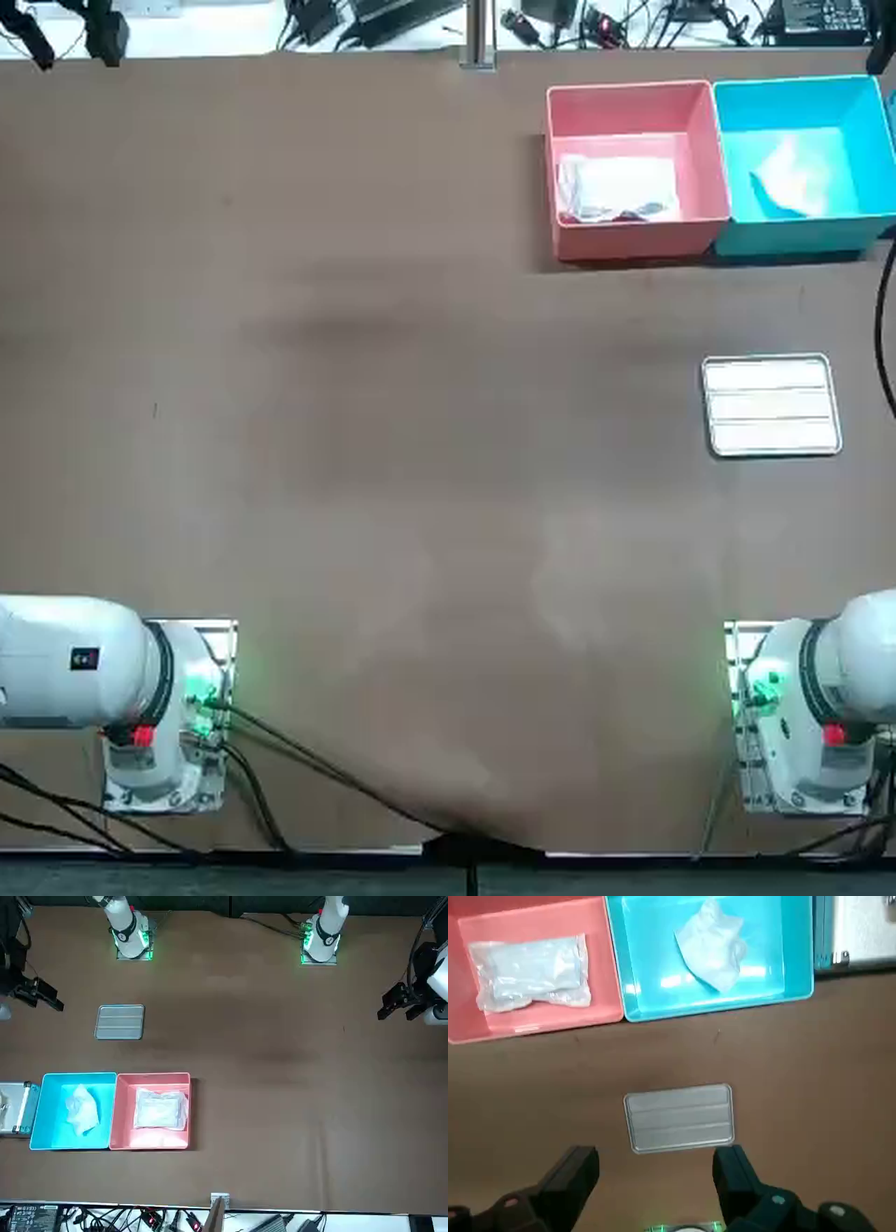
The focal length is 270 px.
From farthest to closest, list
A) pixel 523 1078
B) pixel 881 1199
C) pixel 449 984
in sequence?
pixel 881 1199, pixel 523 1078, pixel 449 984

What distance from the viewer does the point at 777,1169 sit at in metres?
0.636

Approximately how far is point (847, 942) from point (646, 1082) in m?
0.430

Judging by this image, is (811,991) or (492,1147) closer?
(811,991)

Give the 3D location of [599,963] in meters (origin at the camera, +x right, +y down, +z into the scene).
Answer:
(-0.149, -0.207, 0.539)

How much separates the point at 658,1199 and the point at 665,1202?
0.059ft

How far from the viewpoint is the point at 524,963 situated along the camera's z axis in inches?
20.47

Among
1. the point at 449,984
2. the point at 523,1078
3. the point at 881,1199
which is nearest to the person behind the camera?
the point at 449,984

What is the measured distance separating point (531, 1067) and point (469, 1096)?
165mm

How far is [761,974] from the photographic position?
538 millimetres

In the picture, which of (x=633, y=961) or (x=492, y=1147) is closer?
(x=633, y=961)

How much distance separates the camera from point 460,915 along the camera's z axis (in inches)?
20.19

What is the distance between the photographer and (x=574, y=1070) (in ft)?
1.932

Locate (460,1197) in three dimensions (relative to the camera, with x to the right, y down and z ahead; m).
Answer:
(-0.529, 0.325, 0.666)

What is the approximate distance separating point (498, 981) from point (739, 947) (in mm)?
471

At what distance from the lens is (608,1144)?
627 millimetres

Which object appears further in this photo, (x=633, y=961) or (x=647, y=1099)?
(x=647, y=1099)

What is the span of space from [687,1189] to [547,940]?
61.9 centimetres

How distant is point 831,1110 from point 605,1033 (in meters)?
0.524

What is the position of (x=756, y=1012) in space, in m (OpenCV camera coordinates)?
(0.170, -0.113, 0.556)

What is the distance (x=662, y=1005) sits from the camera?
55.7cm

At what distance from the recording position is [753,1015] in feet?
1.828

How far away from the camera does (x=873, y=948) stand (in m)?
0.394
